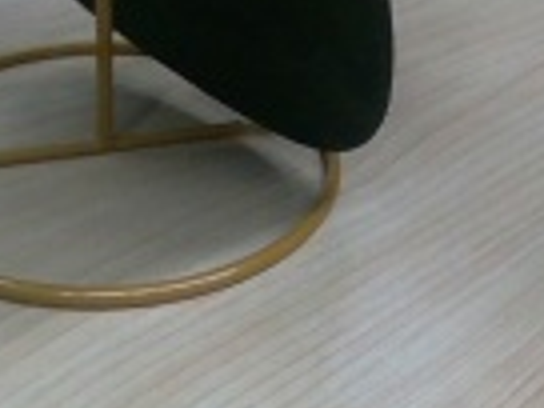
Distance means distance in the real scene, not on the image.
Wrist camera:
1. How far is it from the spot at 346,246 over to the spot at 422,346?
46mm
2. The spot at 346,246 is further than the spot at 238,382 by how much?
49mm
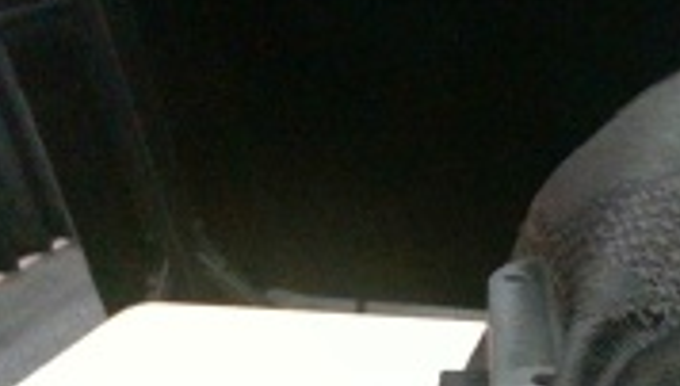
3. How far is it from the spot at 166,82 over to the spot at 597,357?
1299mm
